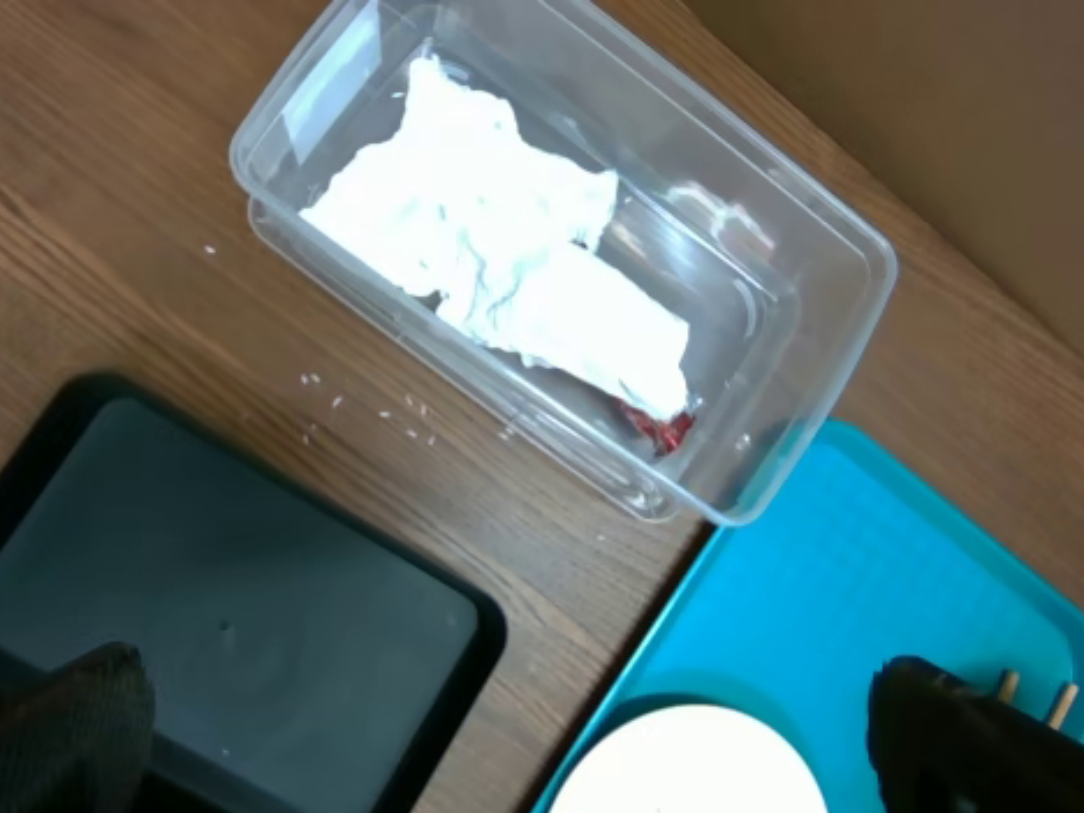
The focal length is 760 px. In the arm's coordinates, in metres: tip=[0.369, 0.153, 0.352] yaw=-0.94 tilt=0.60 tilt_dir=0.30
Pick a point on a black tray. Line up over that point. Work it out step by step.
Black tray: pixel (188, 605)
Spot straight below the gripper: (379, 536)
Error right in the picture: about -0.104 m
Error up in the picture: about -0.038 m
Picture right, in the arm's axes = (cos(yaw), sin(yaw)) = (cos(-0.94), sin(-0.94)) = (0.590, -0.808)
Picture up, in the arm's axes = (-sin(yaw), cos(yaw)) = (0.808, 0.590)
Move = error right * picture right + error up * picture up = -0.104 * (0.590, -0.808) + (-0.038) * (0.808, 0.590) = (-0.092, 0.062) m
New position = tip + move = (0.369, 0.153) + (-0.092, 0.062) = (0.277, 0.215) m
Distance to move = sqrt((-0.092)^2 + 0.062^2) = 0.111 m
Lined up to begin with (within 0.02 m)? 0.111 >= 0.02, so no
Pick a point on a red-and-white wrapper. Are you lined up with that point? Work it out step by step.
Red-and-white wrapper: pixel (652, 422)
Spot straight below the gripper: (379, 536)
Error right in the picture: about 0.157 m
Error up in the picture: about 0.070 m
Picture right, in the arm's axes = (cos(yaw), sin(yaw)) = (cos(-0.94), sin(-0.94)) = (0.590, -0.808)
Picture up, in the arm's axes = (-sin(yaw), cos(yaw)) = (0.808, 0.590)
Move = error right * picture right + error up * picture up = 0.157 * (0.590, -0.808) + 0.070 * (0.808, 0.590) = (0.149, -0.086) m
New position = tip + move = (0.369, 0.153) + (0.149, -0.086) = (0.518, 0.067) m
Distance to move = sqrt(0.149^2 + (-0.086)^2) = 0.172 m
Lined up (within 0.02 m)? 0.172 >= 0.02, so no
